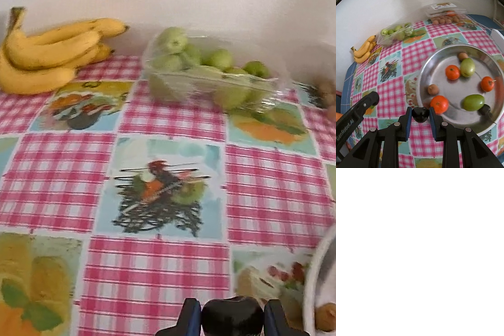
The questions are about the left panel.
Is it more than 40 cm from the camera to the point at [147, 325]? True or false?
false
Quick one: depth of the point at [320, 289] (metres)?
0.200
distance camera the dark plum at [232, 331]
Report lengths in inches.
3.9
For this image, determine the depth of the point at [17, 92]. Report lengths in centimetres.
37.4
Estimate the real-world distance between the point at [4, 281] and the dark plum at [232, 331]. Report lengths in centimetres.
21.1
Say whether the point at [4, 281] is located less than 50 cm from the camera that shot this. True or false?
true
